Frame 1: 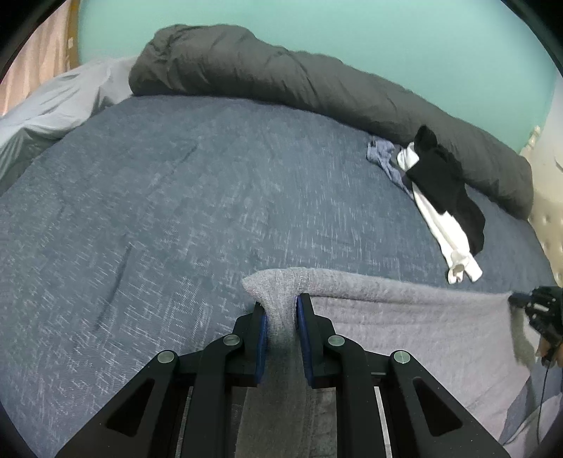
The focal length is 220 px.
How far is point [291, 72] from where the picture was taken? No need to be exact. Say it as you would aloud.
forty-five centimetres
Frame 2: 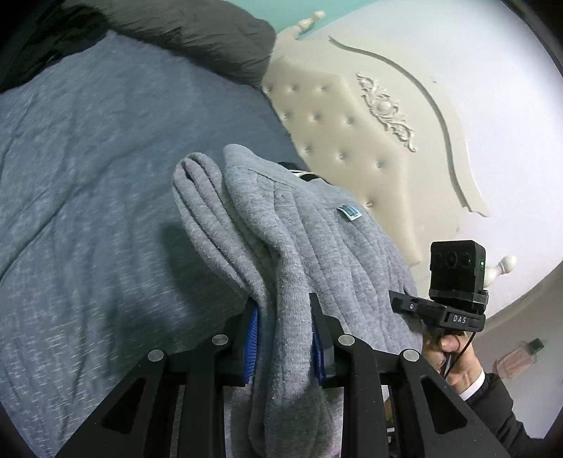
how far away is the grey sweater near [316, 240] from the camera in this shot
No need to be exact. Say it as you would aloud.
thirteen centimetres
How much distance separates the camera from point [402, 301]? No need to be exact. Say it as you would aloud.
seventeen centimetres
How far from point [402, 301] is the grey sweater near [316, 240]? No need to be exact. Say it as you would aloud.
eleven centimetres
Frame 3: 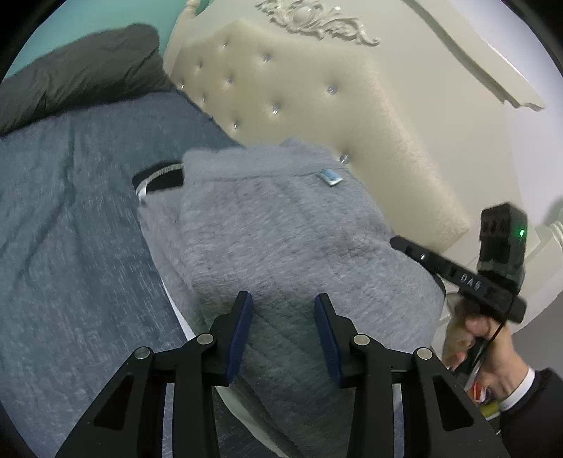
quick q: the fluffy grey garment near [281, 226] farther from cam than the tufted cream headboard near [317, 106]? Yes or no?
no
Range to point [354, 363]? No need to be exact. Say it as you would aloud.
seven centimetres
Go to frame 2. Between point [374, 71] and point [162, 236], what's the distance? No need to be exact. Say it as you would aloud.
eighty-eight centimetres
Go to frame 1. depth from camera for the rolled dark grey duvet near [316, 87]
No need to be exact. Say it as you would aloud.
forty-six centimetres
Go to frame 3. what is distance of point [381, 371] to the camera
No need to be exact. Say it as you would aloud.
six centimetres
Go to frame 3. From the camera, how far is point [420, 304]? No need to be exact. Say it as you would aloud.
thirteen centimetres
